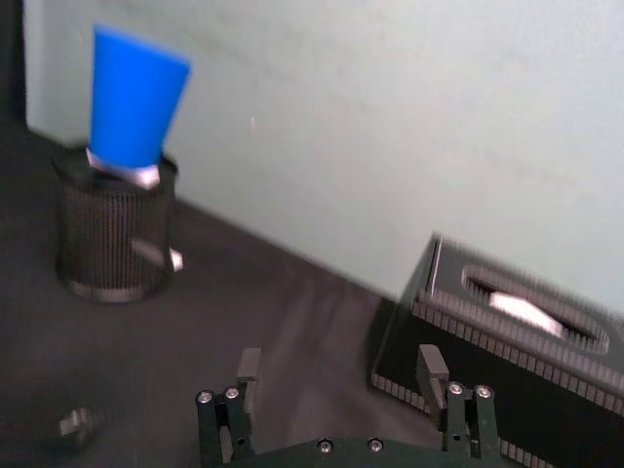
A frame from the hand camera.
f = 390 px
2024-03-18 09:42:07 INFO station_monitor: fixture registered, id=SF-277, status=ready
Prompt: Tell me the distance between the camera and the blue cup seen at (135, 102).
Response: Its depth is about 24.4 cm.

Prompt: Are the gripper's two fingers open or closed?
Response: They are open.

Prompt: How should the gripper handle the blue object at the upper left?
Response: It should grasp the object gently by its sides and lift it slowly to avoid tipping what lies beneath it.

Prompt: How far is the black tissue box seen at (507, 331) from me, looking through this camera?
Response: The black tissue box seen at (507, 331) sits about 25.2 cm away.

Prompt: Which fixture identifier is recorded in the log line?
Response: SF-277

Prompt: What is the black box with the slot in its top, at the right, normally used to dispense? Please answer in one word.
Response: Tissues

